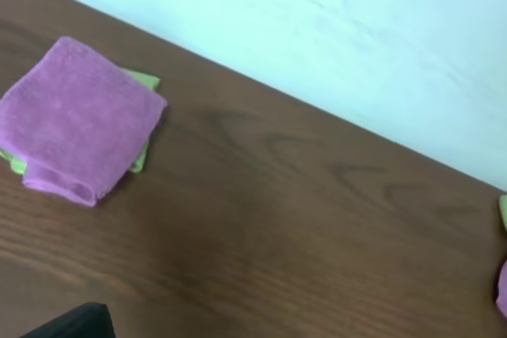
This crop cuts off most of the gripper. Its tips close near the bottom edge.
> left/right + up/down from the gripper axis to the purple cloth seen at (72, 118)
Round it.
It's 24 centimeters left and 7 centimeters down in the gripper's frame.
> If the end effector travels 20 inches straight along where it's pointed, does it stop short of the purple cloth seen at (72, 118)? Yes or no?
No.
